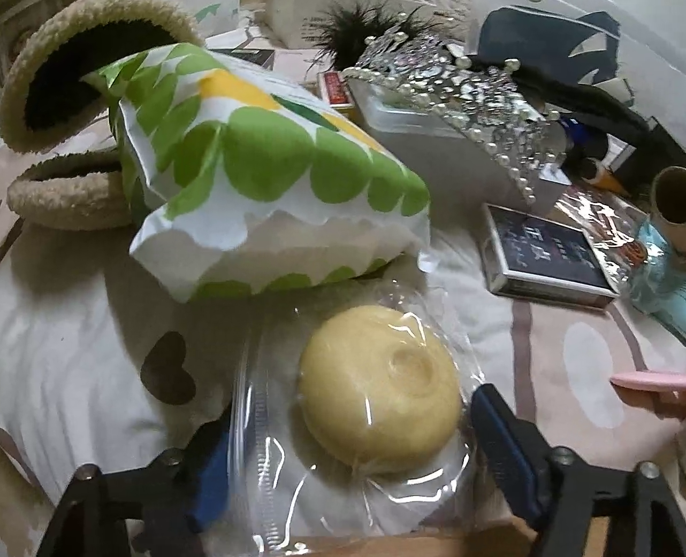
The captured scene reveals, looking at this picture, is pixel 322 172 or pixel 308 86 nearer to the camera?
pixel 322 172

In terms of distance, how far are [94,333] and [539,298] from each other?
0.22m

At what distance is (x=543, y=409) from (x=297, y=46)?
0.58 metres

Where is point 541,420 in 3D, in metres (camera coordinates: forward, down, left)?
(0.108, 0.057, -0.082)

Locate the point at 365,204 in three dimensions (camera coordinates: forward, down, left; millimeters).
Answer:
(109, -25, -7)

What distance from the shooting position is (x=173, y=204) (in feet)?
0.20

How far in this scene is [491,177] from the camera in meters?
0.17

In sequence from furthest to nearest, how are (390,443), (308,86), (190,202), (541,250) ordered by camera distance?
(308,86)
(541,250)
(390,443)
(190,202)

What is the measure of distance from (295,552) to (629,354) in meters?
0.20

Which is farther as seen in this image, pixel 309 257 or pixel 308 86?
pixel 308 86

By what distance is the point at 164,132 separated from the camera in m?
0.08

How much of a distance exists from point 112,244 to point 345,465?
0.525 ft

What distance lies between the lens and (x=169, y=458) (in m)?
0.07

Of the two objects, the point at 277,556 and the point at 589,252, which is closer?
the point at 277,556

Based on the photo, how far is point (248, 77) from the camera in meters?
0.10

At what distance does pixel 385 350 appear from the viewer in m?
0.10

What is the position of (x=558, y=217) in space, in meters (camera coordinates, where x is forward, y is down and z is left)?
(0.198, -0.048, -0.155)

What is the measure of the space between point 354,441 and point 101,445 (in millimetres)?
100

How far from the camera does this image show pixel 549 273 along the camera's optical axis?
5.95 inches

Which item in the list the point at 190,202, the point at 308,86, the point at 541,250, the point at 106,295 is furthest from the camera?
the point at 308,86

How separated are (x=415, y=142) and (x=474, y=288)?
0.256 feet

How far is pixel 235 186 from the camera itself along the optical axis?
0.07 meters

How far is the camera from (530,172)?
0.16 m
